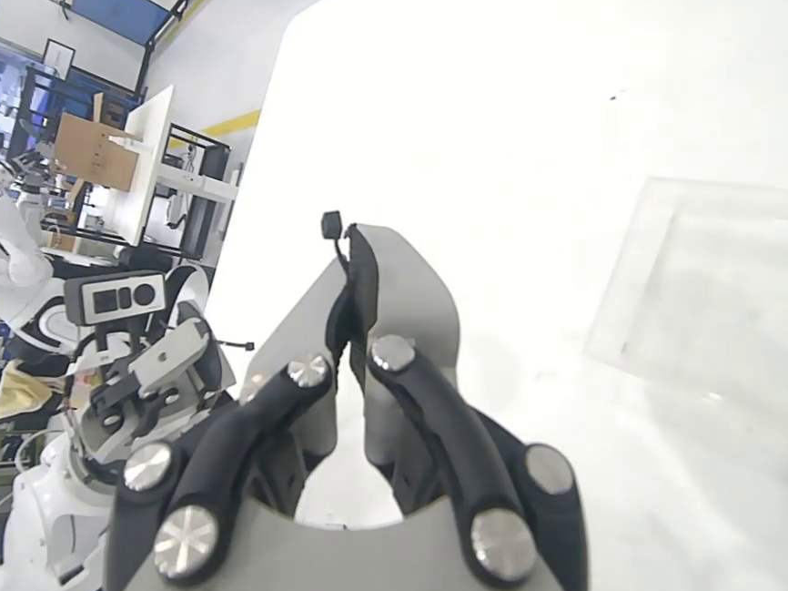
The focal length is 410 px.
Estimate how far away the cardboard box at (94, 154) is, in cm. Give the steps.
Real span ≈ 21.3 cm
Edge pixels: (87, 179), (104, 125)
Span in pixels = √((104 - 87)² + (179 - 125)²) = 57 px
Depth = focal length × real span / span in pixels = 410 × 21.3 / 57 = 153.2 cm
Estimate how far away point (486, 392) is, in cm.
28.1
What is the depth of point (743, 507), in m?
0.18
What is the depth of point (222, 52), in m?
2.91
